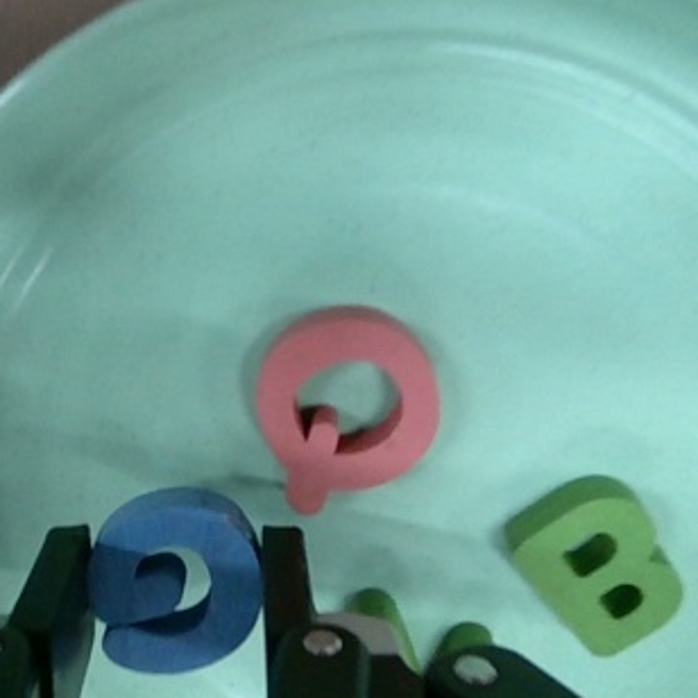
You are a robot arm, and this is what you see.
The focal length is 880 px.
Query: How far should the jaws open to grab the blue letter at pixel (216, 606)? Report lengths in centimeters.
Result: approximately 2.9cm
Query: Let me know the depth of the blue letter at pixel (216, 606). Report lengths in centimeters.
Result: approximately 14.7cm
